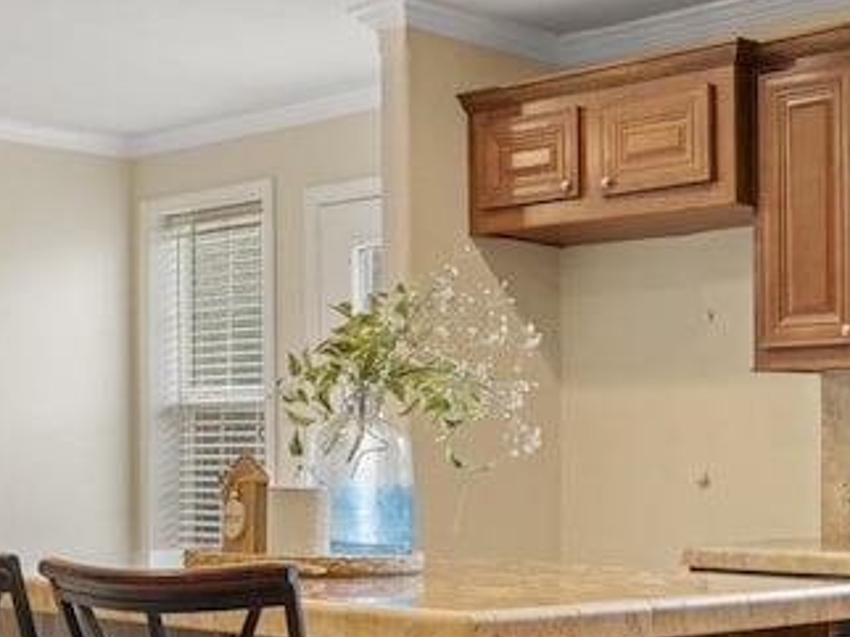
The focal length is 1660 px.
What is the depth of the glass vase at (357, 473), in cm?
277.3
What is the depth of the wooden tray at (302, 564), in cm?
268.4
